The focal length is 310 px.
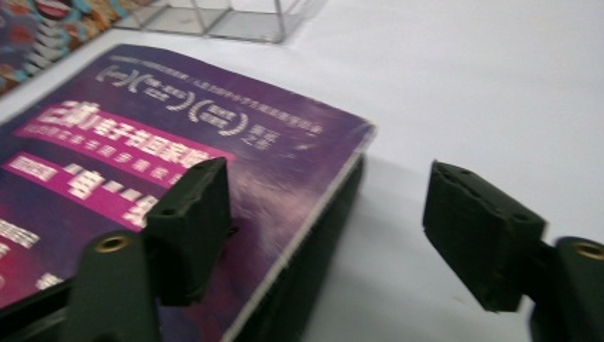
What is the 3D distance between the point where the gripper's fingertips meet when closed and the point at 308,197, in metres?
0.007

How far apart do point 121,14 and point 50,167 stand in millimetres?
266

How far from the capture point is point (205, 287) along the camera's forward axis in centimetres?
7.4

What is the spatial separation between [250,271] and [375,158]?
10.1cm

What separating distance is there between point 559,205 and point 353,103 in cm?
11.9

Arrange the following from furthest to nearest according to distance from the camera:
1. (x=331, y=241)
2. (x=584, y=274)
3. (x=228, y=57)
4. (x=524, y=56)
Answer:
(x=228, y=57)
(x=524, y=56)
(x=331, y=241)
(x=584, y=274)

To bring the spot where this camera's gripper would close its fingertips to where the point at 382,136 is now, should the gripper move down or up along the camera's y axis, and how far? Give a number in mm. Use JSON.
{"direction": "up", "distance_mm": 27}

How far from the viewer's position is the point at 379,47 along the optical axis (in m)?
0.23

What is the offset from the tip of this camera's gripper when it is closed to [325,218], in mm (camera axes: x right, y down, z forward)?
(0, 11, 3)

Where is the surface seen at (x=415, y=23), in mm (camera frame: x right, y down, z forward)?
(92, -119, 250)

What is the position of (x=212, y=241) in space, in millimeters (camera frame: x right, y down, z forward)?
(-23, 18, 80)

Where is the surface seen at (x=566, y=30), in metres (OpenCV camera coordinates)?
(0.189, -0.100, 0.220)

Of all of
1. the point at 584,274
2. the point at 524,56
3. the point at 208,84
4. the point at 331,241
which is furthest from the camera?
the point at 524,56

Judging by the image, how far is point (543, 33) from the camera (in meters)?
0.22

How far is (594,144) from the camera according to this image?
0.16 m

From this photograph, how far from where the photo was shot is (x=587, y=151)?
0.16m

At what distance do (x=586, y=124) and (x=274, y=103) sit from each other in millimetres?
168

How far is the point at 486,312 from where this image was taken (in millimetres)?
118

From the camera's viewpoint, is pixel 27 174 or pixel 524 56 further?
pixel 524 56

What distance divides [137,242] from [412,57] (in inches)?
8.56

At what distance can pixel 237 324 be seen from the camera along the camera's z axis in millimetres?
90

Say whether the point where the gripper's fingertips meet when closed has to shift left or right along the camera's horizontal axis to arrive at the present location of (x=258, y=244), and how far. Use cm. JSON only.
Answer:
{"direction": "left", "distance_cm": 2.2}

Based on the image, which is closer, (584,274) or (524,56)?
(584,274)

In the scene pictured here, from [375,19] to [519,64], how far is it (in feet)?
0.38

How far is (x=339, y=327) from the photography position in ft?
0.40

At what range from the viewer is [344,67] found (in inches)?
8.87

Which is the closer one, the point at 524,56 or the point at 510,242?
the point at 510,242
